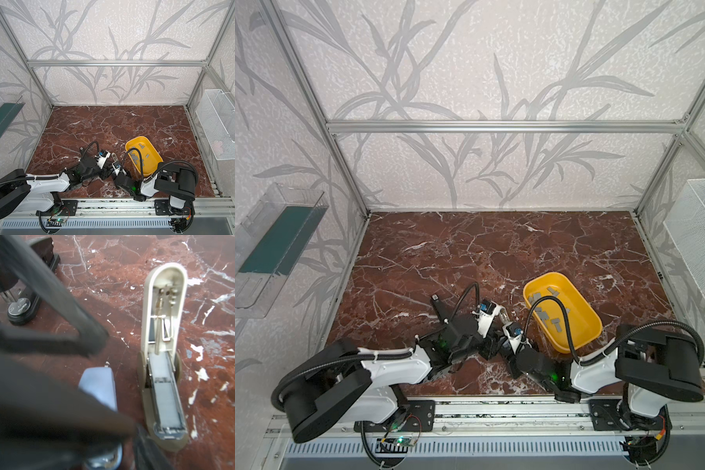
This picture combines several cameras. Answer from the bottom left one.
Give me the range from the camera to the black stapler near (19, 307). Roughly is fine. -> 17 centimeters
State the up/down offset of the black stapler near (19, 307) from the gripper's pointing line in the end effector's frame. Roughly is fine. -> Up by 6 centimeters
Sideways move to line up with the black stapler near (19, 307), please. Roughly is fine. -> Left by 10 centimeters
